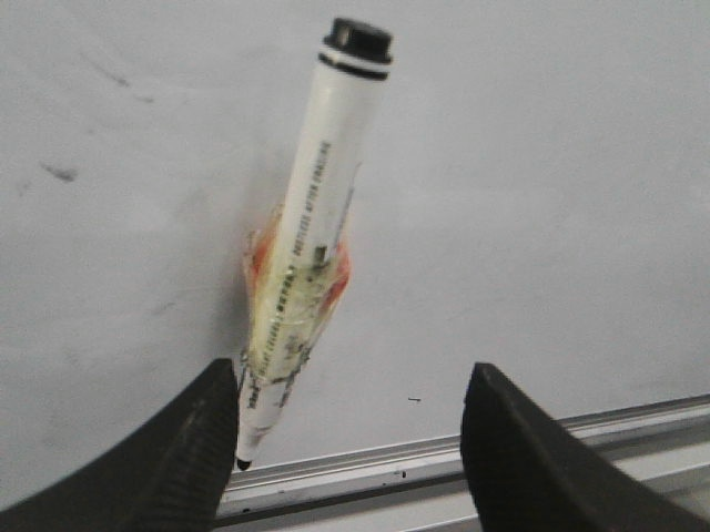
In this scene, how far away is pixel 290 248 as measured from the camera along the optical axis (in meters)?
0.13

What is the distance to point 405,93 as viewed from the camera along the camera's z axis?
0.471 ft

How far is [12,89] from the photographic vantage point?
4.63 inches

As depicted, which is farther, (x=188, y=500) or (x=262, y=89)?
(x=262, y=89)

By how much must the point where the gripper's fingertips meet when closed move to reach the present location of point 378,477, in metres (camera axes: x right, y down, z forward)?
(0.010, 0.060, 0.104)

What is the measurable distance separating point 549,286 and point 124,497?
165mm

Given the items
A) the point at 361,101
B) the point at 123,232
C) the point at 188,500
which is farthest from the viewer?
the point at 123,232

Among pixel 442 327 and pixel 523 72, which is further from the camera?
pixel 442 327

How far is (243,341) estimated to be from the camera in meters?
0.17

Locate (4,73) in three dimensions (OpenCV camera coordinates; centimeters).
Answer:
(-7.4, -3.6, 11.6)

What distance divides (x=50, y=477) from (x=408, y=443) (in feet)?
0.42

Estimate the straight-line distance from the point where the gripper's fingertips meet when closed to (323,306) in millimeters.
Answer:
38

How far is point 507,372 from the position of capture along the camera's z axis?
217 millimetres

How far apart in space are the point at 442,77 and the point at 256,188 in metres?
0.06

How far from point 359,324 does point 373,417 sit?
0.156 feet

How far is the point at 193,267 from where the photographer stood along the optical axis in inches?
6.00

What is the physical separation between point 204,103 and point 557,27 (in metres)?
0.09

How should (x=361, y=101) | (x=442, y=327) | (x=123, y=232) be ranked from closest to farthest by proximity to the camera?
(x=361, y=101) < (x=123, y=232) < (x=442, y=327)

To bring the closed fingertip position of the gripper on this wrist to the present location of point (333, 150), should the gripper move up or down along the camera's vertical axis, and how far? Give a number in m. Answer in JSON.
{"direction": "up", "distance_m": 0.054}

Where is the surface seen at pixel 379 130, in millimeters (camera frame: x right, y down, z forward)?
(6, -31, 147)

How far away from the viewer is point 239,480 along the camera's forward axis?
7.99 inches

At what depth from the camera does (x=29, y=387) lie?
0.516 feet

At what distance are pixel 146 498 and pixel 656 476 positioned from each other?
30.9cm

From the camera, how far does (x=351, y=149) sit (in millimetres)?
121

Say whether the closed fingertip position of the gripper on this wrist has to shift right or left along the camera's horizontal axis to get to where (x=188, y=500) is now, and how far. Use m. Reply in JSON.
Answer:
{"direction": "left", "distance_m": 0.024}

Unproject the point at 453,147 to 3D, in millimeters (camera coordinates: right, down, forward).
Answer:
(28, -27, 156)

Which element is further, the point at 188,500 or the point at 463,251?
the point at 463,251
